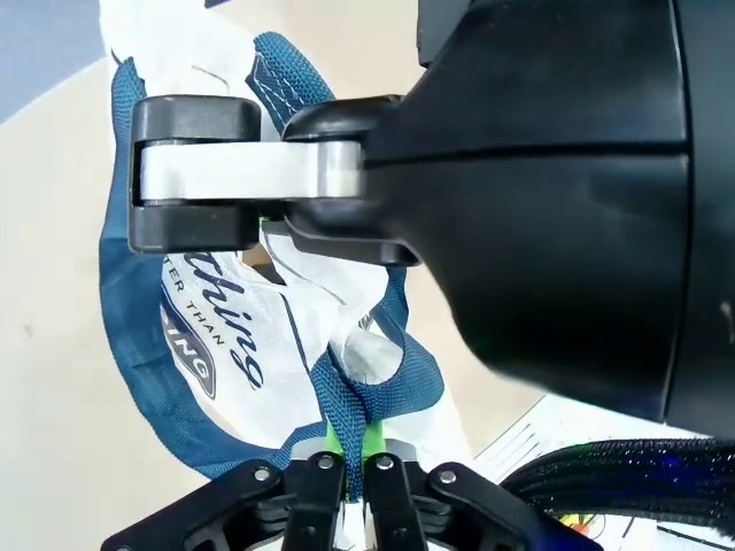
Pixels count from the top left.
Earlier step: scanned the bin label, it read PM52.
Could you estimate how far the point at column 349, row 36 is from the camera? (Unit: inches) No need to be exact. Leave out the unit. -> 15
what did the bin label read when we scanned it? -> It read PM52
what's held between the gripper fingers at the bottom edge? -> A blue woven strap
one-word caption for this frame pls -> Grasping
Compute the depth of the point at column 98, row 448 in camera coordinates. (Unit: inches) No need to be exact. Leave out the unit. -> 13
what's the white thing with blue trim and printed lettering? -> It's a fabric tote bag with blue woven handles.
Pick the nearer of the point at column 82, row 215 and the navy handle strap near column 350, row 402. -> navy handle strap near column 350, row 402
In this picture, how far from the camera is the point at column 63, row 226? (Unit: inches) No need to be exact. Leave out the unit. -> 12
